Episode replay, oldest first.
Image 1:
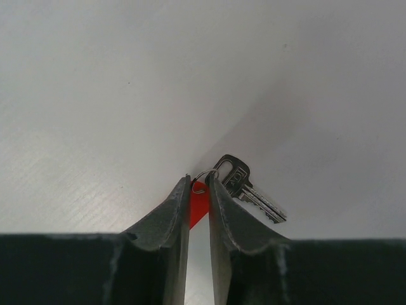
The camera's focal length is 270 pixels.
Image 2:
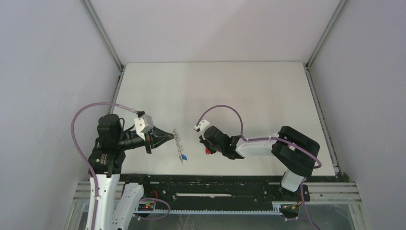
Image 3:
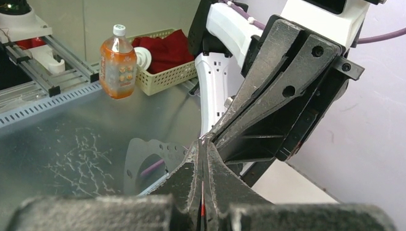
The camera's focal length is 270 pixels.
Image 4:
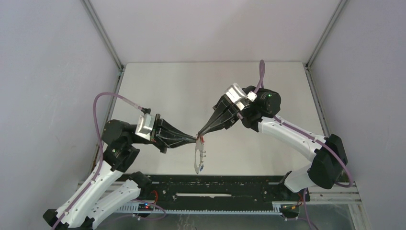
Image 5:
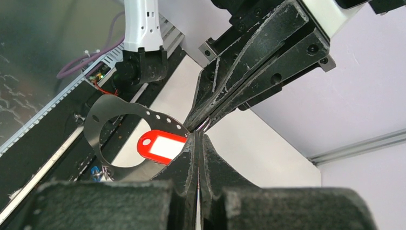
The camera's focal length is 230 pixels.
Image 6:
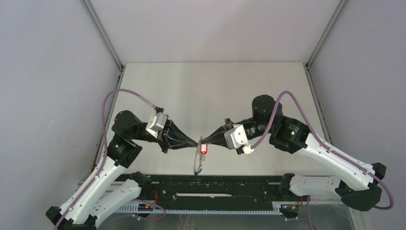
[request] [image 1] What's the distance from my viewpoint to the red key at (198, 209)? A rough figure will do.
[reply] Roughly 16 centimetres.
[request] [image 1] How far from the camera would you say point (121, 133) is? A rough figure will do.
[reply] Point (121, 133) sits about 15 centimetres away.
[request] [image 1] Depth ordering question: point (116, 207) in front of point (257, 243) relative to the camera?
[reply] No.
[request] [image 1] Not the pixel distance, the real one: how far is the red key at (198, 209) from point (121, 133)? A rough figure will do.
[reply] Roughly 6 centimetres in a straight line.
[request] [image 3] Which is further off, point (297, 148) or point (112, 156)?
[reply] That would be point (112, 156).
